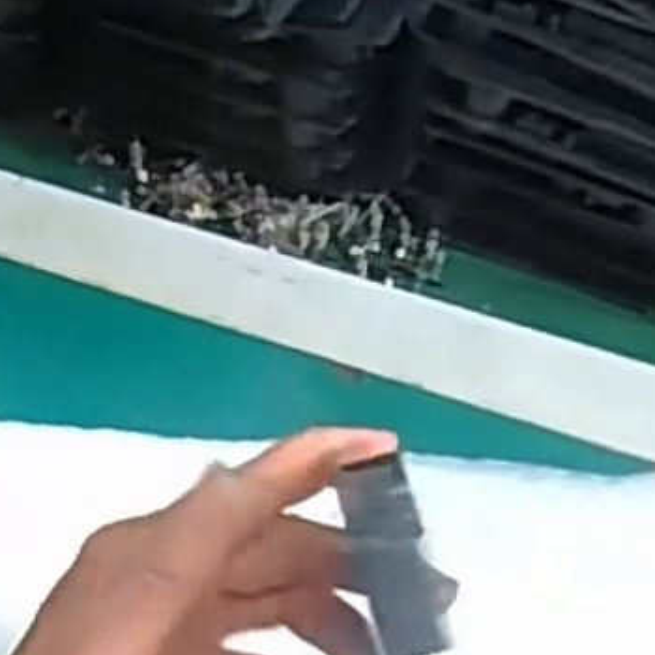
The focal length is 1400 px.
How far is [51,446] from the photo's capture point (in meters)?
0.467

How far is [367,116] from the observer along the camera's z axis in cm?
52.2

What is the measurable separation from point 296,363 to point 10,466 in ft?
0.354

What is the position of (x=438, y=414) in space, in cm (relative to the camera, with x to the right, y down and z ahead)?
(3.9, 3.0, 50.4)

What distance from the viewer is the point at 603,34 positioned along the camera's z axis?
1.438 ft

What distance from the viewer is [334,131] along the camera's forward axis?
515 millimetres

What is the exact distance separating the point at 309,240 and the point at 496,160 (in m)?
0.080

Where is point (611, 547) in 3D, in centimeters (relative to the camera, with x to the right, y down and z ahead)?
(8.9, 6.9, 46.7)

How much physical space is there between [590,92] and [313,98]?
0.097 meters

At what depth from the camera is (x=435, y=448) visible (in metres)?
0.501

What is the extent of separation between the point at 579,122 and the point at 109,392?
184 millimetres

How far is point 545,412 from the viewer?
505 millimetres

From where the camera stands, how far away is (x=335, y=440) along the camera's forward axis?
1.288 feet

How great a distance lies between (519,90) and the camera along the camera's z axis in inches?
18.37

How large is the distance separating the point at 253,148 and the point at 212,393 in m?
0.108

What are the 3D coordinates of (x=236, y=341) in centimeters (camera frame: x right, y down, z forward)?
(-3.3, 0.5, 50.8)

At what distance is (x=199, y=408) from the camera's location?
492 mm
